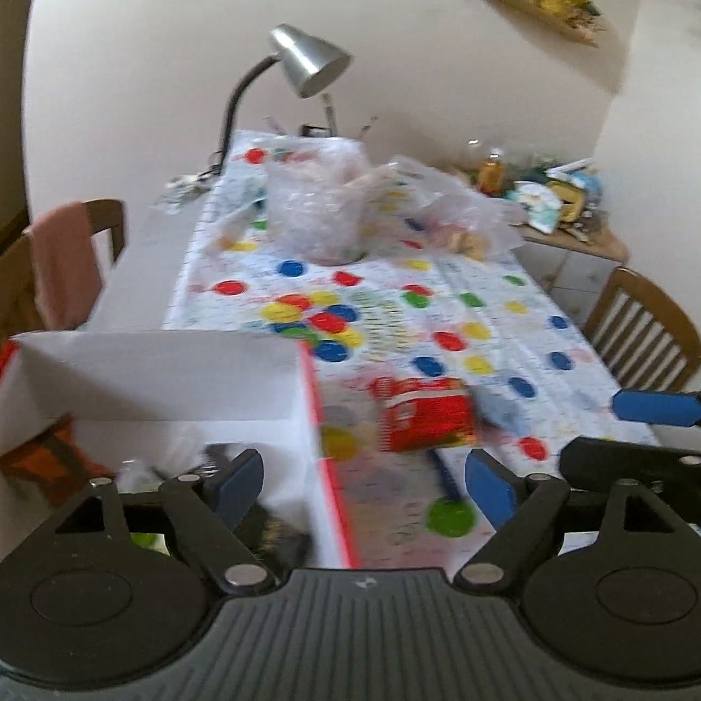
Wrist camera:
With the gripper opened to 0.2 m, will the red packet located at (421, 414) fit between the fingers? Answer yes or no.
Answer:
yes
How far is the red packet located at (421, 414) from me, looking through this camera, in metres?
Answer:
0.388 m
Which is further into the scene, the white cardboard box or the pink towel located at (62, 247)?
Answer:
the pink towel
